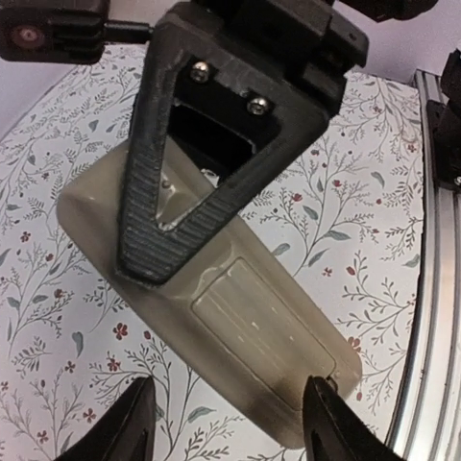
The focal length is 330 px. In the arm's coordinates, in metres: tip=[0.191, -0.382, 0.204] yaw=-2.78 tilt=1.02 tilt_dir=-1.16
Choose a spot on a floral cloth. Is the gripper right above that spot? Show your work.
Floral cloth: at (34, 346)
Going straight down, the gripper lands at: (231, 396)
Gap right in the picture: about -0.230 m
Gap up in the picture: about 0.046 m
Picture right, in the arm's axes = (cos(yaw), sin(yaw)) = (cos(-2.78), sin(-2.78)) = (-0.935, -0.354)
Picture up, in the arm's axes = (-sin(yaw), cos(yaw)) = (0.354, -0.935)
Move = gap right * picture right + gap up * picture up = -0.230 * (-0.935, -0.354) + 0.046 * (0.354, -0.935) = (0.231, 0.038) m
Target = tip + move = (0.191, -0.382) + (0.231, 0.038) = (0.422, -0.344) m
Length of the move = sqrt(0.231^2 + 0.038^2) = 0.234 m
Lined up (within 0.02 m)? 0.234 >= 0.02, so no
